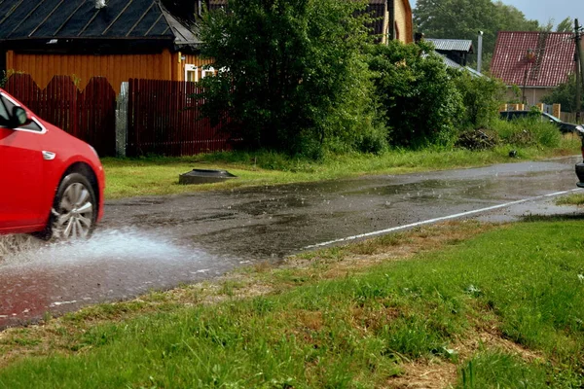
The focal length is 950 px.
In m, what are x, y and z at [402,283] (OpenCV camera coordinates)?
(0.88, 0.71, 7.59)

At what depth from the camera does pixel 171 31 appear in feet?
91.6

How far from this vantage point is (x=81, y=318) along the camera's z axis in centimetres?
667

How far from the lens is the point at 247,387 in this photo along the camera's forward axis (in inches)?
199

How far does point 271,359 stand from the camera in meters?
5.50

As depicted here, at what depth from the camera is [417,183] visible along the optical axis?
66.1 ft

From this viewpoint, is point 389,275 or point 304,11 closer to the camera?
point 389,275

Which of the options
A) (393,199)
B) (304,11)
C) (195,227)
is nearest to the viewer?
(195,227)

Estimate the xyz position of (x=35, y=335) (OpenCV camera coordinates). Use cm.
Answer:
(-165, 90, 614)

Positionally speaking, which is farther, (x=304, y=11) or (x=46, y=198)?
(x=304, y=11)

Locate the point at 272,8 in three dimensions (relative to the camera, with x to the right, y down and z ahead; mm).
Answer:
(-486, -4544, 23250)

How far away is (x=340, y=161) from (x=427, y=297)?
18.3 m

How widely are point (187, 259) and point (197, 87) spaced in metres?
15.5

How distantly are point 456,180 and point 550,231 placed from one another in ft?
33.6

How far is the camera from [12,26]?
99.0ft

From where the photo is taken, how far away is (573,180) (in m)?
22.2

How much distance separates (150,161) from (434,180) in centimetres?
671

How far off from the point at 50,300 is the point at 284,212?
680 cm

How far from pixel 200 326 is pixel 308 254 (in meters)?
4.11

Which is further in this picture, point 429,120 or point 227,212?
point 429,120

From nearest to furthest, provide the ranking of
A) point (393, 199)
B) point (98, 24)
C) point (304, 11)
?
1. point (393, 199)
2. point (304, 11)
3. point (98, 24)

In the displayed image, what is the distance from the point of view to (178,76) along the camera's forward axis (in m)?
28.6

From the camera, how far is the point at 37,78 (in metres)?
29.7
